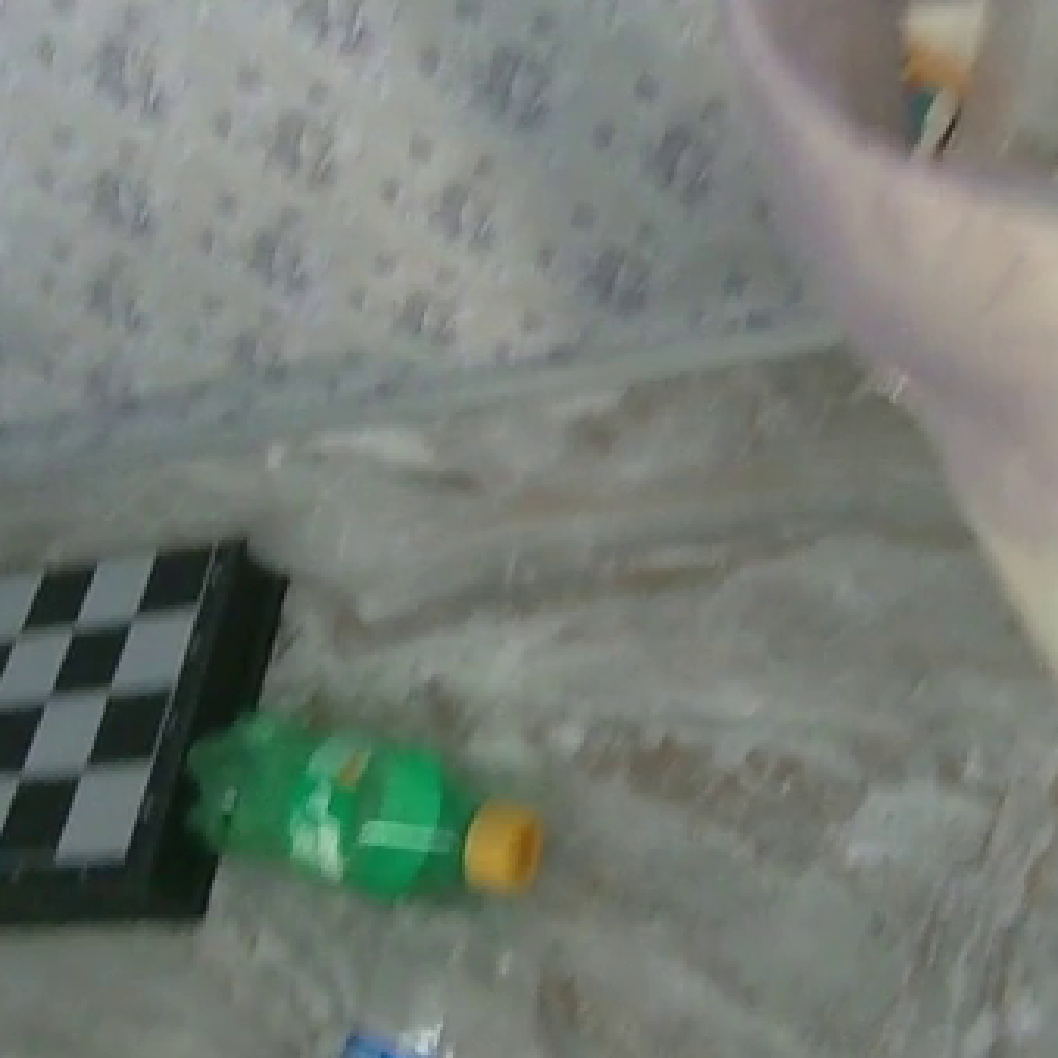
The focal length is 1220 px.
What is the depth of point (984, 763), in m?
0.44
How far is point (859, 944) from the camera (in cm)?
42.4
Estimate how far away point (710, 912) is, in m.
0.45
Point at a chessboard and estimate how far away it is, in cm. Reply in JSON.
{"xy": [54, 691], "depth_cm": 60.9}
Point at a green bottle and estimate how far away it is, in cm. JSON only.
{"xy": [372, 816], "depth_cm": 47.1}
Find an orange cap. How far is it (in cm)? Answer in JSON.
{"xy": [504, 837], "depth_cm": 45.6}
